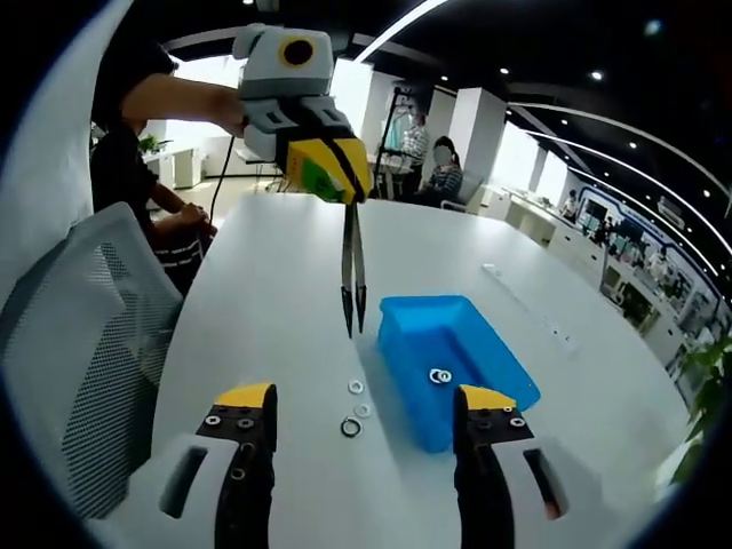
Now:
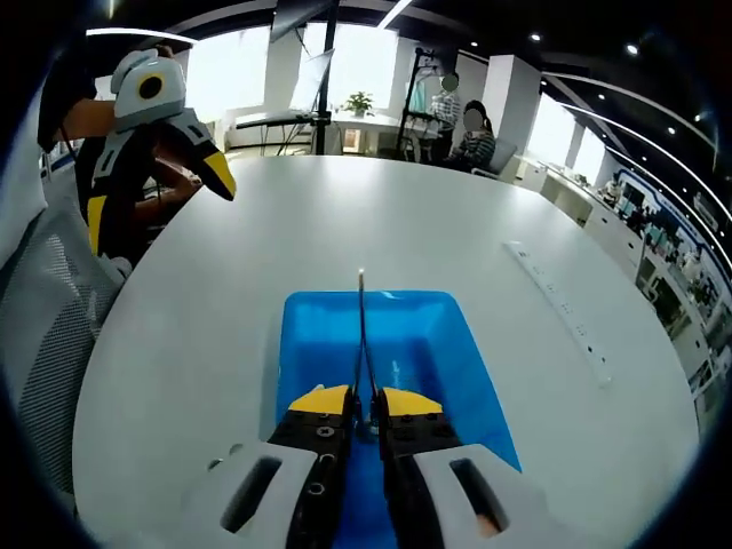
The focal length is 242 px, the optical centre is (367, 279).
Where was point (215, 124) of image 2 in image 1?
[193, 152]
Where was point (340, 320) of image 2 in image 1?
[404, 316]
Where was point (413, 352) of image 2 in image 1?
[443, 336]
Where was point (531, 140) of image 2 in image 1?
[495, 167]
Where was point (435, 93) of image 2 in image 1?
[407, 129]
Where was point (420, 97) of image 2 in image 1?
[395, 135]
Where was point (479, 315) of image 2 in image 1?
hidden
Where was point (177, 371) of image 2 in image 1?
[283, 365]
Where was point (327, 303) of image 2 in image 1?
[400, 304]
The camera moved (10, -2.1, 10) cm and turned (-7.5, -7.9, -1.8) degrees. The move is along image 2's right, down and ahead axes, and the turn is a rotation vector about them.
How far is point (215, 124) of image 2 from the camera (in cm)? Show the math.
Same point in image 1: (193, 152)
Lens distortion: too large to triangulate
Estimated depth ≈ 270.1 cm
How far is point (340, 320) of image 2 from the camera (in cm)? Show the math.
Same point in image 1: (404, 316)
Lens distortion: small
Without the rotation = (404, 316) rotated by (7.5, 7.9, 1.8) degrees = (438, 286)
Disparity in x = 438 - 340 = 98 px
Pixels from centre = 438 - 367 = 71 px
Depth = (focal length · move right - pixels from centre · move ahead) / disparity = (242 · 10 - 71 · 10) / 98 = (2420 - 710) / 98 = 1710 / 98 = 17.4 cm
